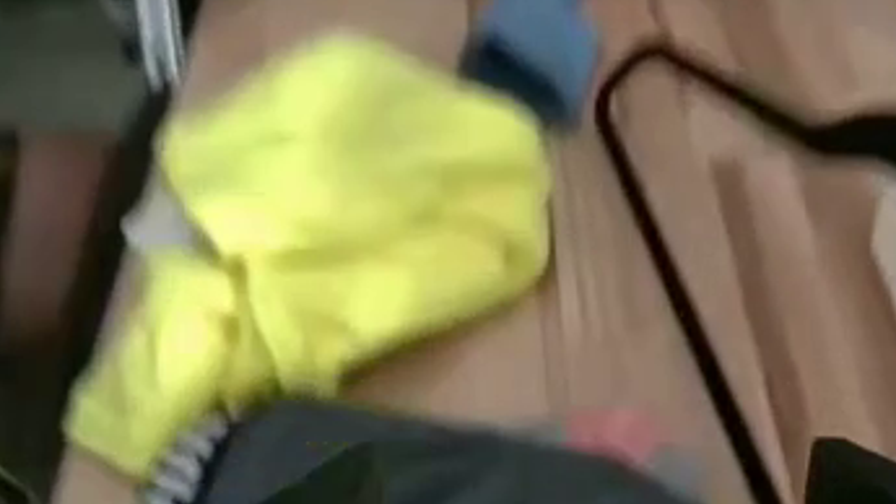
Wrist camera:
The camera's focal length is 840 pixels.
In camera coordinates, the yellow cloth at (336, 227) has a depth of 37.9 centimeters.
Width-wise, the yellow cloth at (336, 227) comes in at 21.5 centimeters.
